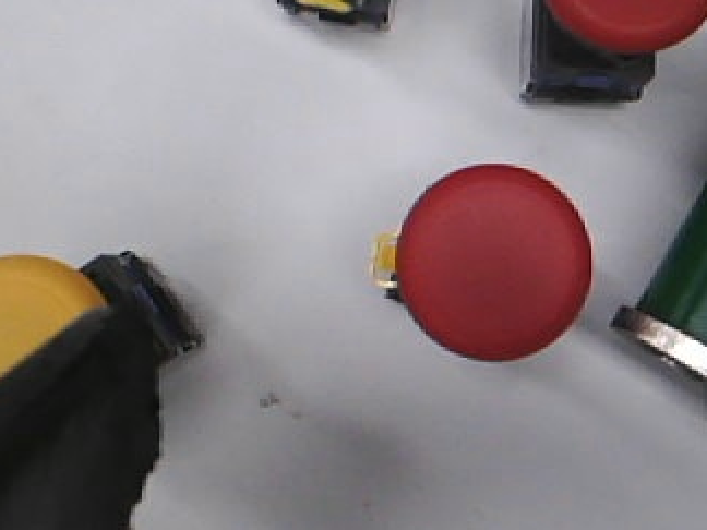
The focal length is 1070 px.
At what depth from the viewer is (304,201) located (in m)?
0.28

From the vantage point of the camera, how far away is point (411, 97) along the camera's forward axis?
28.4 cm

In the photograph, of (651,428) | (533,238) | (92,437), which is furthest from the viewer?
(651,428)

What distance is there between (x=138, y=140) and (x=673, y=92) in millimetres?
144

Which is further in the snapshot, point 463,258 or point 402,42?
point 402,42

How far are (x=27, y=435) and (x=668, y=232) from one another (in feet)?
0.71

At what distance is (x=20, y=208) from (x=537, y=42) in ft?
0.46

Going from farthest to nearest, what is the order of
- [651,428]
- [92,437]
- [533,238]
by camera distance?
1. [651,428]
2. [533,238]
3. [92,437]

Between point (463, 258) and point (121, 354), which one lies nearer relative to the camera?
point (121, 354)

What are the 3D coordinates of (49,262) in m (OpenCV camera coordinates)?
(-0.058, -0.001, 0.213)

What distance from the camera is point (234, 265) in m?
0.28

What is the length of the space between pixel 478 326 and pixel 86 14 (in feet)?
0.49

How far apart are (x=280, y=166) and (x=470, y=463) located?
9.1 centimetres

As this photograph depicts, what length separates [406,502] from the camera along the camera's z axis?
28.0 centimetres

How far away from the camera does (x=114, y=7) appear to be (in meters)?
0.29

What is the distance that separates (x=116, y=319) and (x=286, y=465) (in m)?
0.17

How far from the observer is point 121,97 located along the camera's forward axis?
0.29 m

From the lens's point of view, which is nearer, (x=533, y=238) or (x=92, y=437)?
(x=92, y=437)

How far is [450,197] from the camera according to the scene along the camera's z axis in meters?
0.21

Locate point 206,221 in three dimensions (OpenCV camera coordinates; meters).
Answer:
(-0.038, -0.012, 0.285)

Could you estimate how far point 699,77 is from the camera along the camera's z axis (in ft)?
0.92

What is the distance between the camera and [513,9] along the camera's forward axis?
0.931ft

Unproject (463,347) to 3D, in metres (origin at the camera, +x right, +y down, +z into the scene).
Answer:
(0.021, 0.016, 0.207)
